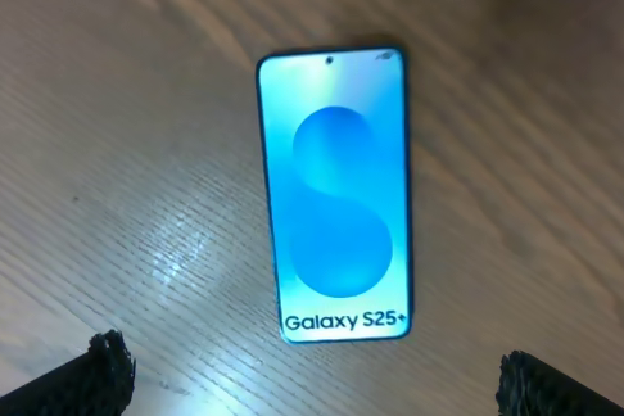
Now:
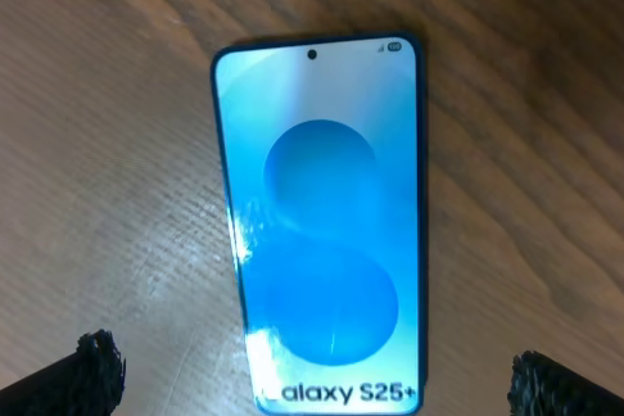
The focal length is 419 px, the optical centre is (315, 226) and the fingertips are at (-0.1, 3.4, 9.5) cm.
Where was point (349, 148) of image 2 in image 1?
[354, 127]
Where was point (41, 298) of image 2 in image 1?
[107, 252]
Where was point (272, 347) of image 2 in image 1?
[295, 284]
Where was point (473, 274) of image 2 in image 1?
[445, 223]
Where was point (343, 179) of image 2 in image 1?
[350, 150]
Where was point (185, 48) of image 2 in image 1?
[235, 55]
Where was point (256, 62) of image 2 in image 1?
[289, 66]
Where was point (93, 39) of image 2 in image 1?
[169, 50]
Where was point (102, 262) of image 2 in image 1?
[159, 220]
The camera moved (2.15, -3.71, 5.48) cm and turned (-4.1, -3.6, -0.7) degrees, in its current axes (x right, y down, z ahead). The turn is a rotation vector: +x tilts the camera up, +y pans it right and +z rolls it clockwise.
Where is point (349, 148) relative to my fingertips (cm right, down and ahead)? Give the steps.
Match in image 1: (354, 127)
Lens distortion: small
Corrected for the turn = (354, 127) rotated by (4.1, 3.6, 0.7) degrees = (383, 94)
Disparity in y = 94 - 148 = -54 px
Pixels from centre = 94 - 226 = -132 px
Depth = (focal length * move down - pixels from centre * move ahead) / disparity = (419 * (-3.71) - (-132) * 5.48) / (-54) = (-1554.49 - (-723.36)) / (-54) = -831.13 / (-54) = 15.4 cm
Right of the camera = (x - centre x) * depth / focal length = (349 - 315) * 15.4 / 419 = 1.2 cm
Down from the camera = (y - centre y) * depth / focal length = (148 - 226) * 15.4 / 419 = -2.9 cm
From the fingertips = (right, down, depth) - fingertips = (1.2, -2.9, 15.4) - (-0.1, 3.4, 9.5) = (1.3, -6.3, 5.9) cm
Between the fingers? no
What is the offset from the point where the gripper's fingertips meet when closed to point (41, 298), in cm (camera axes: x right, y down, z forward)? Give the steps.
Match in image 1: (107, 252)
Lens distortion: small
Corrected for the turn = (107, 252) rotated by (4.1, 3.6, 0.7) degrees = (139, 219)
Disparity in x = 139 - 41 = 98 px
Pixels from centre = 139 - 315 = -176 px
Depth = (focal length * move right - pixels from centre * move ahead) / disparity = (419 * 2.15 - (-176) * 5.48) / 98 = (900.85 - (-964.48)) / 98 = 1865.33 / 98 = 19.0 cm
Right of the camera ≈ -12.6 cm
Down from the camera ≈ 3.3 cm
From the fingertips = (right, down, depth) - fingertips = (-12.6, 3.3, 19.0) - (-0.1, 3.4, 9.5) = (-12.5, -0.1, 9.5) cm
Between the fingers? no
